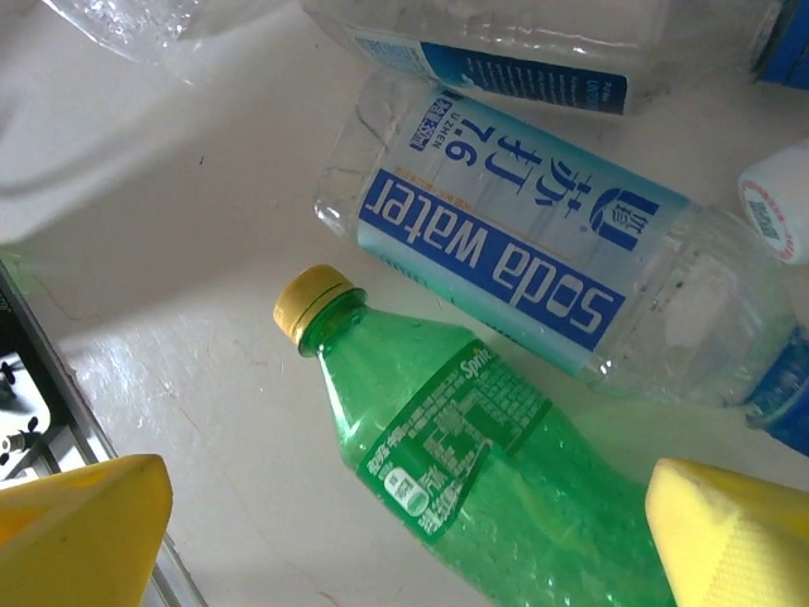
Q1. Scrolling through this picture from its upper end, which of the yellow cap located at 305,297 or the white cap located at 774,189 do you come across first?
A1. The white cap.

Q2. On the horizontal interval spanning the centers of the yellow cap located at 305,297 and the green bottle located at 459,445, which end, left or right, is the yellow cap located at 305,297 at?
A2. Left.

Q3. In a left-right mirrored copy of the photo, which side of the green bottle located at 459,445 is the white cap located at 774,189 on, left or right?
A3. Left.

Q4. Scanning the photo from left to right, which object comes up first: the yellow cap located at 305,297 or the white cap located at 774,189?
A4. The yellow cap.

